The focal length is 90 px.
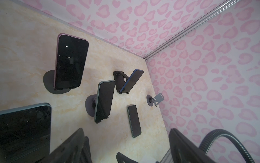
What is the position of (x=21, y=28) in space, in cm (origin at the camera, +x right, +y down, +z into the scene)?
(-33.4, -15.7, 28.7)

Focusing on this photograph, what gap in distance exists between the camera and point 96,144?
0.326 meters

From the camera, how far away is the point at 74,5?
1.246 feet

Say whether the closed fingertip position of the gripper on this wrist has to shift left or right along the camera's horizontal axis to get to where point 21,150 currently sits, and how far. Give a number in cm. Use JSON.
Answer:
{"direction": "left", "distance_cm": 19.0}

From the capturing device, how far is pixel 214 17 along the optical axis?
59.3 cm

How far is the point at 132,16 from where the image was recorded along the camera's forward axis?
49.0cm

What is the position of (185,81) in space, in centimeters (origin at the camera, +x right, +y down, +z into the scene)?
(45.1, 0.1, 69.5)

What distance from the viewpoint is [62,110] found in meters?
0.291

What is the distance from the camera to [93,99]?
1.210ft

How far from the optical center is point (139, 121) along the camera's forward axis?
1.737 ft

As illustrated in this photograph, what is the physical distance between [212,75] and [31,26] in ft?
3.090

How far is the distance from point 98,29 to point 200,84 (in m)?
0.746

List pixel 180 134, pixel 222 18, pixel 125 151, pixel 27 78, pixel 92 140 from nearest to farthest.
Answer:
1. pixel 180 134
2. pixel 27 78
3. pixel 92 140
4. pixel 125 151
5. pixel 222 18

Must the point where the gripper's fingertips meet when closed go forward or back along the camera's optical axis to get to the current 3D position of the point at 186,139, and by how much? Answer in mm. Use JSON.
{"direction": "back", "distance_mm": 18}

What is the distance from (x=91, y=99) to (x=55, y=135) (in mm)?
145

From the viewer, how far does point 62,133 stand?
273mm

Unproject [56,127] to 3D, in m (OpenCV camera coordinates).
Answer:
(-0.206, 0.126, 0.267)

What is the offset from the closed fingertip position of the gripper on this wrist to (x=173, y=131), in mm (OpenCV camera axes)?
(47, -5, -6)

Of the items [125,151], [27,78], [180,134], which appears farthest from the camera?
[125,151]

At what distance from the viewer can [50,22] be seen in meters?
0.357

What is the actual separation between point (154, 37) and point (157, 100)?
1.432 feet

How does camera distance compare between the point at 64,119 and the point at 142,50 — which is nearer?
the point at 64,119

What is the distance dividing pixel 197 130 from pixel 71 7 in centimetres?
98.9

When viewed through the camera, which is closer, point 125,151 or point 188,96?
point 125,151

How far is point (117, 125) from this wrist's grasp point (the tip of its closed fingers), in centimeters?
34.9

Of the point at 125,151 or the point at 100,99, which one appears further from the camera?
the point at 125,151

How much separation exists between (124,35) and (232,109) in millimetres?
773
